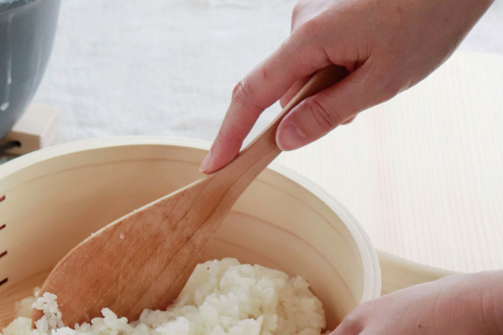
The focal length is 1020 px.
<question>Report the point-to-point distance between the bentwood rice tub at pixel (59, 222) and the wooden rice paddle at pixel (162, 236). Roughly is fine.</question>
<answer>Approximately 7 centimeters.</answer>
<question>How far into the scene is the bentwood rice tub at pixel (59, 222), counting from the camera? Roughly is fine.</question>
<answer>Approximately 53 centimeters.</answer>
